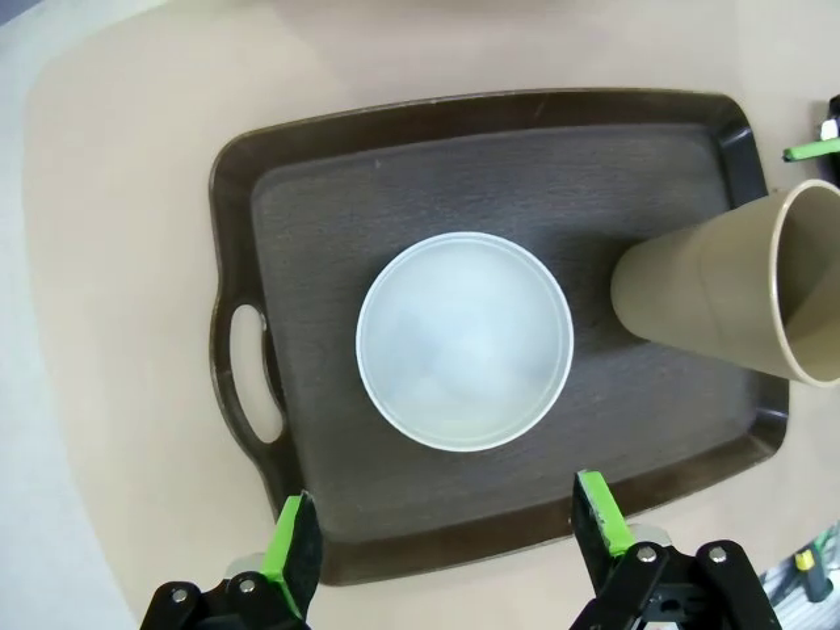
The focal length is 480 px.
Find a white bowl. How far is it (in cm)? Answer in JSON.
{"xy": [465, 340], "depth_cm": 27.3}
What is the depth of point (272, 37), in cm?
26.5
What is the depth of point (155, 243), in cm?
25.8
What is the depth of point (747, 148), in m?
0.305
